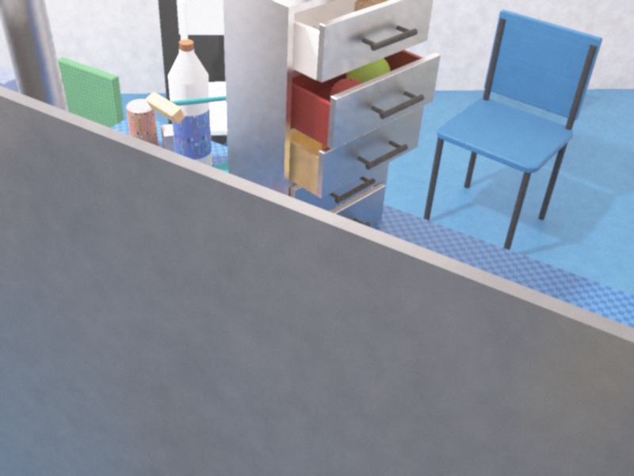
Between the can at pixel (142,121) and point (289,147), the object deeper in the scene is the can at pixel (142,121).
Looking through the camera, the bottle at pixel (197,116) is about 5.3 ft away.
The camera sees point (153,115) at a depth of 5.6 ft.
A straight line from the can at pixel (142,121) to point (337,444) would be 3.3 ft long.
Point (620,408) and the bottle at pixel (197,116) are 3.8 ft apart.
